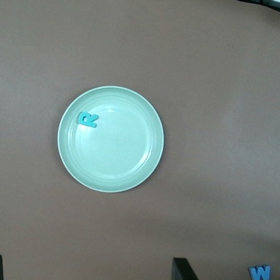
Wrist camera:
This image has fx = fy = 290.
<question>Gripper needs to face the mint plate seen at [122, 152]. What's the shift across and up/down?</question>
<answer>Right 4.2cm, then up 4.7cm.</answer>
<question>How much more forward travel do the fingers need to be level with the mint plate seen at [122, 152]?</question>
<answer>40.4cm.</answer>
